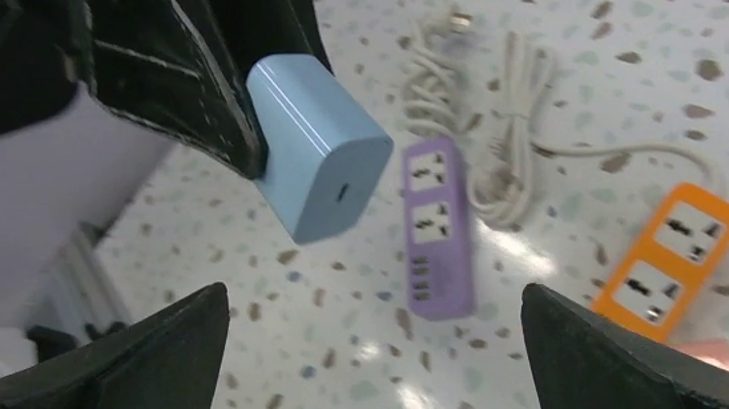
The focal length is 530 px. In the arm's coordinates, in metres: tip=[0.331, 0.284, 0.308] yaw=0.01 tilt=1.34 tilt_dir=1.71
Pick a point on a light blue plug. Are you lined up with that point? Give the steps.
Light blue plug: at (329, 149)
Spot straight below the gripper: (565, 404)
Error right in the image ≈ 0.002 m
Error up in the image ≈ 0.032 m
Image right, in the arm's axes = (cos(yaw), sin(yaw)) = (cos(0.01), sin(0.01)) = (1.000, 0.010)
Image up, in the arm's axes = (-sin(yaw), cos(yaw)) = (-0.010, 1.000)
Move = error right × image right + error up × image up = 0.002 × (1.000, 0.010) + 0.032 × (-0.010, 1.000) = (0.002, 0.032) m
Target = tip + move = (0.331, 0.284) + (0.002, 0.032) = (0.333, 0.316) m
Distance to move = √(0.002² + 0.032²) = 0.032 m
Lined up (within 0.02 m)? 0.032 ≥ 0.02, so no
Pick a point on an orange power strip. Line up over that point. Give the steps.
Orange power strip: at (695, 226)
Spot straight below the gripper: (565, 404)
Error right in the image ≈ 0.106 m
Error up in the image ≈ 0.106 m
Image right, in the arm's axes = (cos(yaw), sin(yaw)) = (cos(0.01), sin(0.01)) = (1.000, 0.010)
Image up, in the arm's axes = (-sin(yaw), cos(yaw)) = (-0.010, 1.000)
Move = error right × image right + error up × image up = 0.106 × (1.000, 0.010) + 0.106 × (-0.010, 1.000) = (0.105, 0.107) m
Target = tip + move = (0.331, 0.284) + (0.105, 0.107) = (0.436, 0.391) m
Distance to move = √(0.105² + 0.107²) = 0.150 m
Lined up before the move (within 0.02 m)? 0.150 ≥ 0.02, so no
